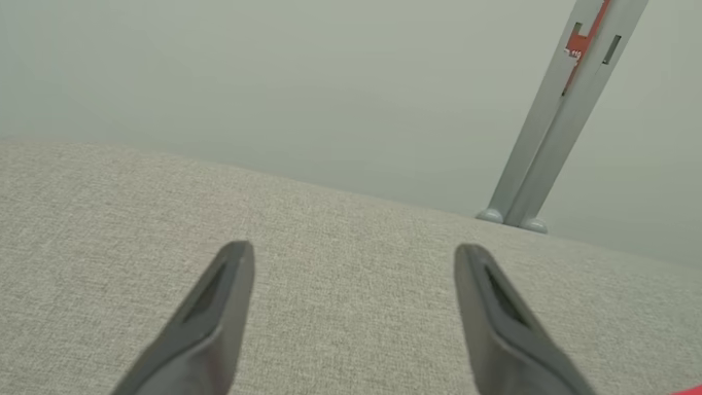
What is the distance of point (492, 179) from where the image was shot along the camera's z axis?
2.314 ft

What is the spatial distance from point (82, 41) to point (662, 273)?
689 mm

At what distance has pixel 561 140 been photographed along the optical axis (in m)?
0.68

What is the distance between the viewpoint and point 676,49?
618mm

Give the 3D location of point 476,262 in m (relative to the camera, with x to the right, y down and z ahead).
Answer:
(0.024, 0.013, 0.097)

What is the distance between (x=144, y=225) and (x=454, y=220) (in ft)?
0.76

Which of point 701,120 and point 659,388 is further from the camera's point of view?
point 701,120

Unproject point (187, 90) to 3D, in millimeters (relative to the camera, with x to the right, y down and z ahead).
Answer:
(-214, -142, 662)

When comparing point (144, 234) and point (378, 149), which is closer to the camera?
point (144, 234)

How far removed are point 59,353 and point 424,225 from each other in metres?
0.25

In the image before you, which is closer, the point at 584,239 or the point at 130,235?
the point at 130,235

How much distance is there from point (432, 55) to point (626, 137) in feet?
0.92

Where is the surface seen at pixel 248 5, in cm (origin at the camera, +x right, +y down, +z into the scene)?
(-12.3, -23.0, 61.3)

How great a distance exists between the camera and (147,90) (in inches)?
26.15

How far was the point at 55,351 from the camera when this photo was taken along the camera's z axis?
203mm

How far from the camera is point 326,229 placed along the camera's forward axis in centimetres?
33.5

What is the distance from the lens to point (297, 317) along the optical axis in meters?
0.25

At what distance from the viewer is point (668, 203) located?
2.332 ft

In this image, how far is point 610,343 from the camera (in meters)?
0.29

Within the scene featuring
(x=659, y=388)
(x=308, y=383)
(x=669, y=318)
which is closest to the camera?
(x=308, y=383)

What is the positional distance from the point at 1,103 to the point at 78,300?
0.60m

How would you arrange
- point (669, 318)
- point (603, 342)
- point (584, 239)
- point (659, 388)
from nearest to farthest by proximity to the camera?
point (659, 388), point (603, 342), point (669, 318), point (584, 239)

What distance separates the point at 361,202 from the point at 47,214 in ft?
0.70
